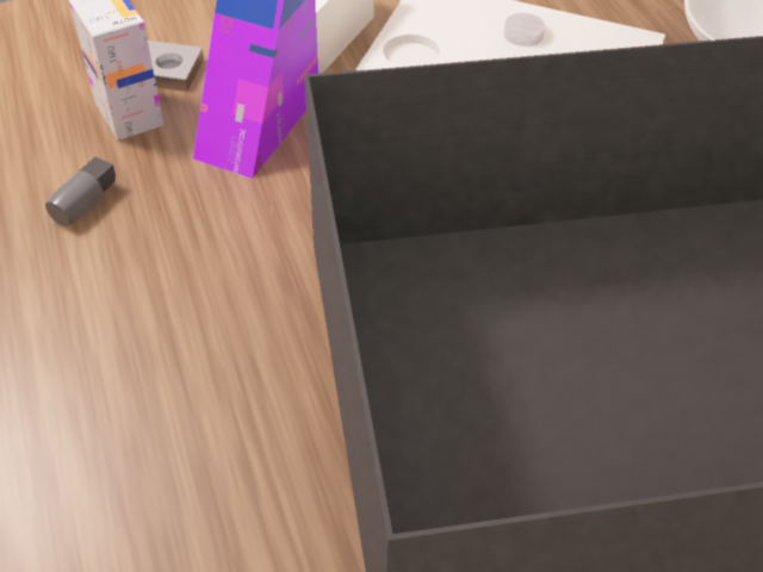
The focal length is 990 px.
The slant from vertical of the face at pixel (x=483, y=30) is 90°.
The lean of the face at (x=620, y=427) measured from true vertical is 90°.
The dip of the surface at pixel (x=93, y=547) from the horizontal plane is 0°.
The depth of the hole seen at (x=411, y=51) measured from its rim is 0.7cm.
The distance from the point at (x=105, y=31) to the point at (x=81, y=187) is 8.7cm.
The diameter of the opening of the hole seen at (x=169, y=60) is 1.8cm.
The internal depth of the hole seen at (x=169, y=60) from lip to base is 0.5cm.
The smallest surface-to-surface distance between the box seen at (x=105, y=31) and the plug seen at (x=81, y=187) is 3.3cm.
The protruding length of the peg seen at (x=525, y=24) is 0.8cm.
